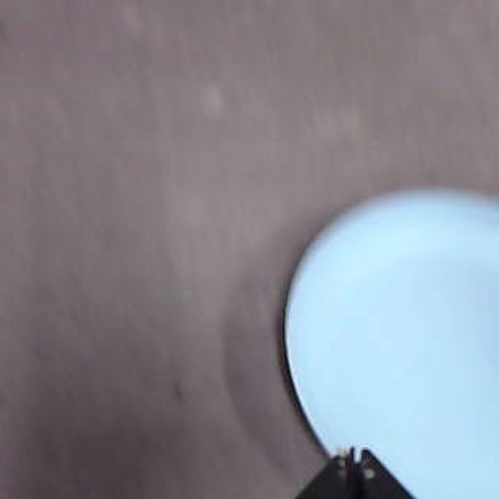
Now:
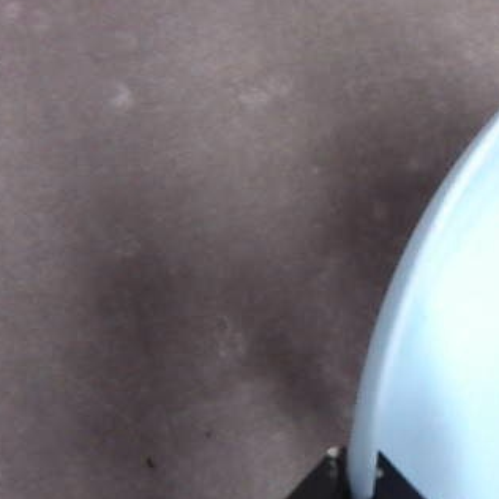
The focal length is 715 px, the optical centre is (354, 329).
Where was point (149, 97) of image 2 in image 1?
[233, 100]
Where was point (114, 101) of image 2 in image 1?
[202, 96]
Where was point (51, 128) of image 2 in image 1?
[143, 103]
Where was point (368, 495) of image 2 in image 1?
on the gripper
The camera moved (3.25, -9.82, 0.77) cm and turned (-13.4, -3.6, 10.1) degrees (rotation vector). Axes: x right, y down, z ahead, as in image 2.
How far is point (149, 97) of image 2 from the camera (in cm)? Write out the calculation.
Same point in image 1: (233, 100)
Lens distortion: small
Without the rotation = (233, 100) rotated by (13.4, 3.6, -10.1) degrees = (211, -74)
Disparity in y = -74 - 97 = -171 px
Pixels from centre = -74 - 329 = -403 px
Depth = (focal length * move down - pixels from centre * move ahead) / disparity = (715 * (-9.82) - (-403) * 0.77) / (-171) = (-7021.3 - (-310.31)) / (-171) = -6710.99 / (-171) = 39.2 cm
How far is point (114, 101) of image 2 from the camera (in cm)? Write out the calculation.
Same point in image 1: (202, 96)
Lens distortion: small
Without the rotation = (202, 96) rotated by (13.4, 3.6, -10.1) degrees = (177, -71)
Disparity in y = -71 - 101 = -172 px
Pixels from centre = -71 - 329 = -400 px
Depth = (focal length * move down - pixels from centre * move ahead) / disparity = (715 * (-9.82) - (-400) * 0.77) / (-172) = (-7021.3 - (-308)) / (-172) = -6713.3 / (-172) = 39.0 cm
